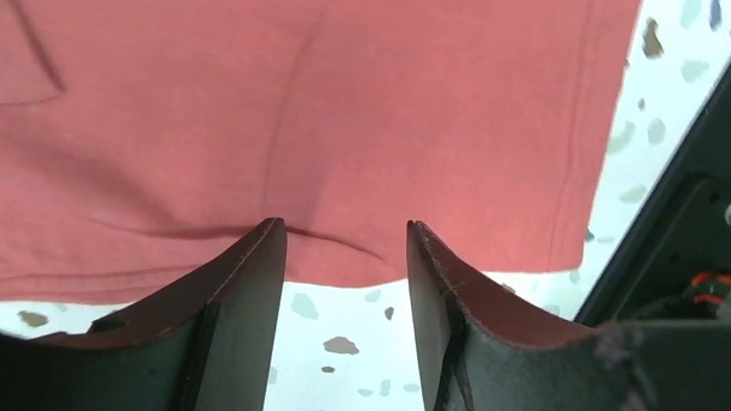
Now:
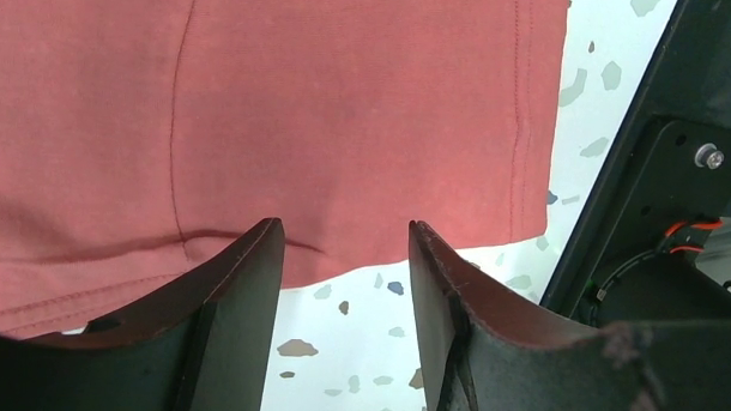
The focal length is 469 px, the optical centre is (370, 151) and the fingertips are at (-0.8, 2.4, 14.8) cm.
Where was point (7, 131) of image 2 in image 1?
[142, 119]
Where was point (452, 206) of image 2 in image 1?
[499, 232]
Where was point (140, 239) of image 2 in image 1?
[231, 226]
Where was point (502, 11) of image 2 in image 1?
[568, 64]
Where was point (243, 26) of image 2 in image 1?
[350, 54]
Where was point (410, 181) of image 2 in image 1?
[466, 205]
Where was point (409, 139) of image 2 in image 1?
[472, 167]
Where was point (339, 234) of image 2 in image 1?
[398, 244]
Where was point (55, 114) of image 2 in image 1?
[182, 110]
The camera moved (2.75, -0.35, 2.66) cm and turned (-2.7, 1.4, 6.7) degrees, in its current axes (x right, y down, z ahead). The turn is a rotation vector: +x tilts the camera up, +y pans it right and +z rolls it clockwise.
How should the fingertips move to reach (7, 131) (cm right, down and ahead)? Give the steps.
Match in image 1: (142, 119)
Lens distortion: small
Without the rotation = (142, 119) rotated by (2.7, -1.4, -6.7) degrees = (123, 124)
Shift in x = 123 - 7 = 116 px
Pixels from centre = 123 - 370 = -247 px
Depth = (focal length · move right - pixels from centre · move ahead) / shift = (469 · 2.75 - (-247) · 2.66) / 116 = (1289.75 - (-657.02)) / 116 = 1946.77 / 116 = 16.8 cm
Right of the camera ≈ -13.2 cm
Down from the camera ≈ -0.7 cm
Offset = (right, down, depth) - fingertips = (-13.2, -0.7, 16.8) - (-0.8, 2.4, 14.8) = (-12.4, -3.1, 2.0) cm
Between the fingers? no
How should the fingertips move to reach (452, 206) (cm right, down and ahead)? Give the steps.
Match in image 1: (499, 232)
Lens distortion: small
Without the rotation = (499, 232) rotated by (2.7, -1.4, -6.7) degrees = (493, 194)
Shift in x = 493 - 452 = 41 px
Pixels from centre = 493 - 370 = 123 px
Depth = (focal length · move right - pixels from centre · move ahead) / shift = (469 · 2.75 - 123 · 2.66) / 41 = (1289.75 - 327.18) / 41 = 962.57 / 41 = 23.5 cm
Right of the camera = (x - centre x) · depth / focal length = (452 - 370) · 23.5 / 469 = 4.1 cm
Down from the camera = (y - centre y) · depth / focal length = (206 - 151) · 23.5 / 469 = 2.8 cm
Offset = (right, down, depth) - fingertips = (4.1, 2.8, 23.5) - (-0.8, 2.4, 14.8) = (4.9, 0.4, 8.7) cm
Between the fingers? no
